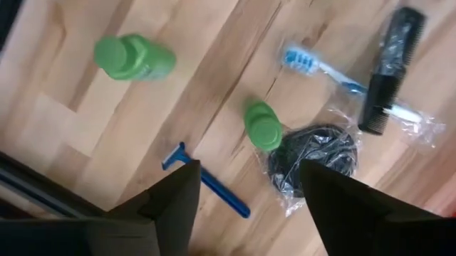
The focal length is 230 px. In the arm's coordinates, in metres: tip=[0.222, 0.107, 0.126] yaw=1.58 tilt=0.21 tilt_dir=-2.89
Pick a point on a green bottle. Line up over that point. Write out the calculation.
Green bottle: pixel (263, 126)
Spot straight below the gripper: (252, 145)
Offset right in the picture: about 0.007 m
Offset up in the picture: about 0.013 m
Picture right, in the arm's axes = (cos(yaw), sin(yaw)) = (cos(1.58), sin(1.58)) = (-0.009, 1.000)
Picture up, in the arm's axes = (-sin(yaw), cos(yaw)) = (-1.000, -0.009)
Move = offset right * picture right + offset up * picture up = 0.007 * (-0.009, 1.000) + 0.013 * (-1.000, -0.009) = (-0.013, 0.007) m
New position = tip + move = (0.222, 0.107) + (-0.013, 0.007) = (0.209, 0.114) m
Length of the move = sqrt((-0.013)^2 + 0.007^2) = 0.015 m
Lined up before the move (within 0.02 m)? 0.015 < 0.02, so yes
